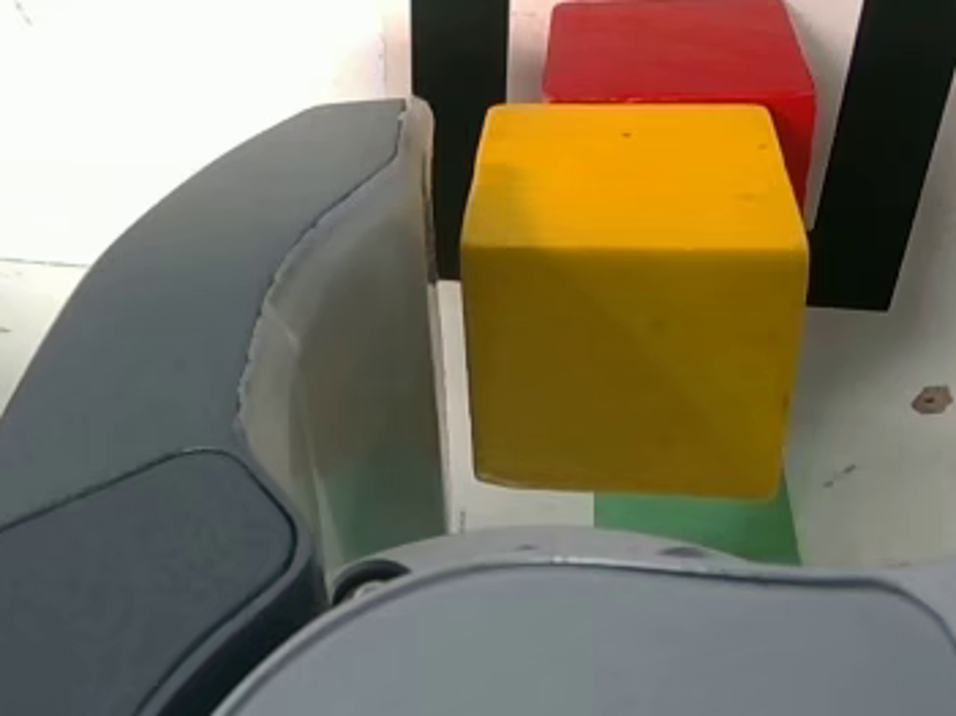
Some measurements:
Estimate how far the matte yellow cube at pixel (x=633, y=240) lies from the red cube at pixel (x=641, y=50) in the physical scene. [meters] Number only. 0.055
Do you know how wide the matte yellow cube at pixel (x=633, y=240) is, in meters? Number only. 0.040
